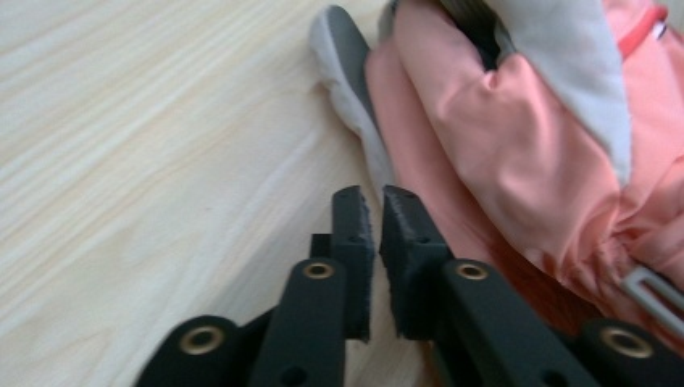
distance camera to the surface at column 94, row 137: 0.148 meters
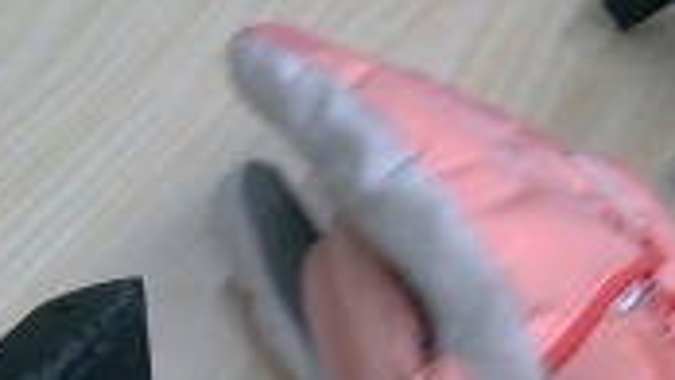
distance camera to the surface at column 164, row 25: 0.310 meters
